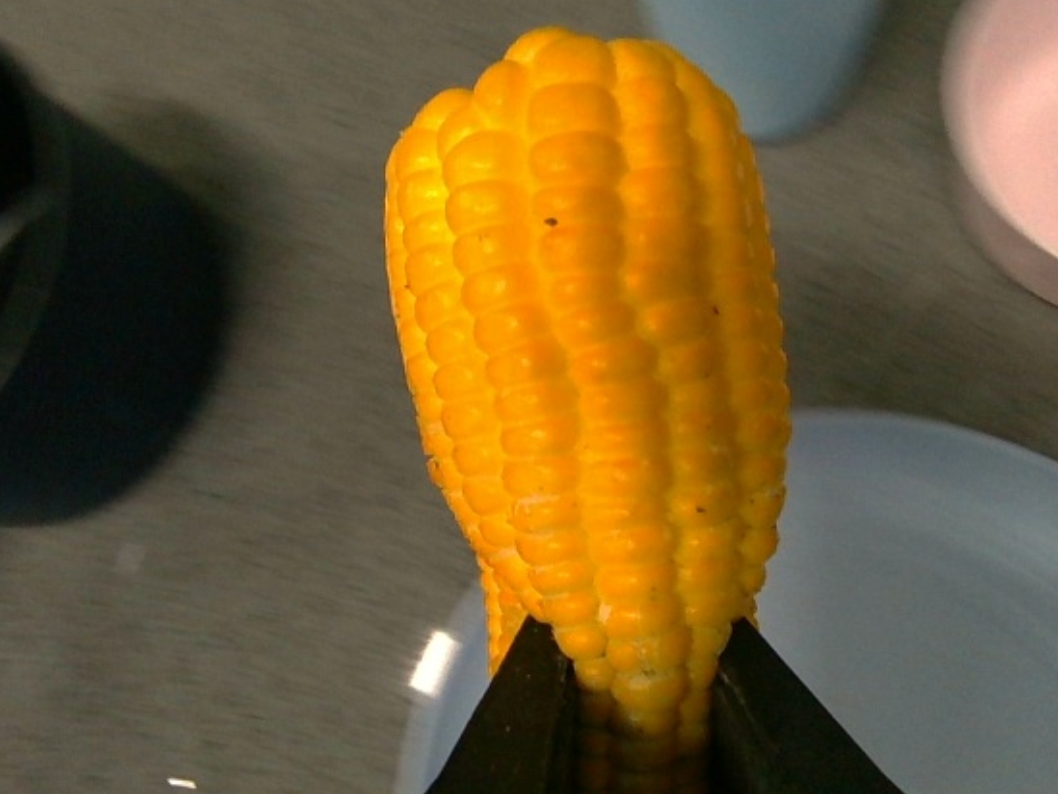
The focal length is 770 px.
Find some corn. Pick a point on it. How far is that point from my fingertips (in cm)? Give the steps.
Where the fingertips would meet: at (606, 602), depth ≈ 10.0 cm
Corn: at (581, 280), depth ≈ 7.6 cm
Ahead = object depth - fingertip depth = 7.6 - 10.0 = -2.4 cm
Right of the fingertips ≈ -0.4 cm
Down from the fingertips ≈ -3.7 cm
Total distance = √(ahead² + right² + down²) = √((-2.4)² + (-0.4)² + (-3.7)²) = 4.4 cm
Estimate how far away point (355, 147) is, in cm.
29.8
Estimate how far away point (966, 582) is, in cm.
19.6
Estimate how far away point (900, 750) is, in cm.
19.6
